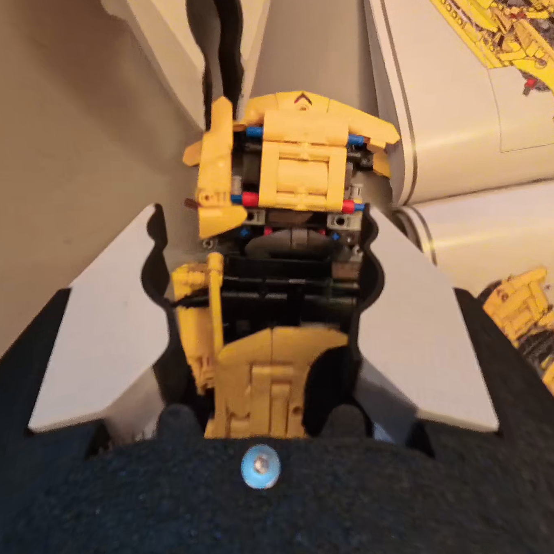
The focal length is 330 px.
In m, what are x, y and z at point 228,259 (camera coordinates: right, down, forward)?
(-0.023, -0.009, 0.155)

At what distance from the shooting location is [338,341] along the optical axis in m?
0.143

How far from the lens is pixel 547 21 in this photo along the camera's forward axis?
0.170 m

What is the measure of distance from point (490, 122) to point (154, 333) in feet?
0.637

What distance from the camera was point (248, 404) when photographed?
0.144 meters

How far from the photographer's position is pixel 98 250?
18.9cm

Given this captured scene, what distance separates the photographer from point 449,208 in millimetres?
181

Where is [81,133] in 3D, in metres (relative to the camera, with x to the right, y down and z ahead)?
(-0.111, -0.082, 0.174)

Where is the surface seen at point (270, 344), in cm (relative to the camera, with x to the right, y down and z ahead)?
(-0.3, 2.6, 14.0)

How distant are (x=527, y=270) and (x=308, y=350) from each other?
0.132 m

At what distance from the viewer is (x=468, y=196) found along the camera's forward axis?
0.188 m

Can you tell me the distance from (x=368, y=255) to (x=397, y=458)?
59 millimetres

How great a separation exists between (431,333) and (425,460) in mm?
31

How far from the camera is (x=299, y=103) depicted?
154 mm

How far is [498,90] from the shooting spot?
0.169 m

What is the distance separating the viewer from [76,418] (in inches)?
2.44
